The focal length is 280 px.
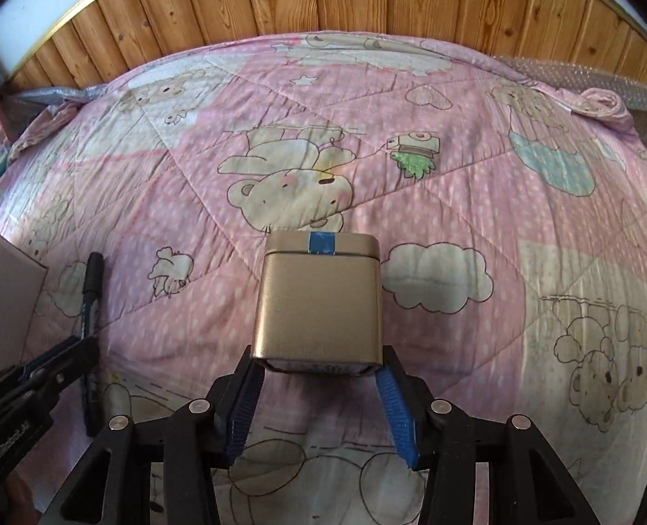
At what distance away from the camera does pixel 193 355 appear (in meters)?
0.136

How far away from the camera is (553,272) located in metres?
0.142

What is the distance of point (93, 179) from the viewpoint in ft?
0.735

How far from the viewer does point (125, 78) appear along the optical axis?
34.5 cm

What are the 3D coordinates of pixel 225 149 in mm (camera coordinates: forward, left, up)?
(210, 79, 94)

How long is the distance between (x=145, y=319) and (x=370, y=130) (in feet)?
0.695

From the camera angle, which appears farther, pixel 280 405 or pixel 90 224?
pixel 90 224

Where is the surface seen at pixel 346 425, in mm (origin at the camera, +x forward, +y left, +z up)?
(116, -11, -76)

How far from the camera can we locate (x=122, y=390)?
0.127m

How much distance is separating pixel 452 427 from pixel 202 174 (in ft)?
0.725

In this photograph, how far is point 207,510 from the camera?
0.037 metres

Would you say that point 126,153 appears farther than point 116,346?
Yes

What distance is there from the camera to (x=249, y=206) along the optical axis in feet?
0.586

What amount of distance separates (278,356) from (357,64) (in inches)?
12.67

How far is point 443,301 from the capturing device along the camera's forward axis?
14.1 cm

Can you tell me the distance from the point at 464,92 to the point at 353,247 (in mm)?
262

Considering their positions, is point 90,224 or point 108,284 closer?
point 108,284
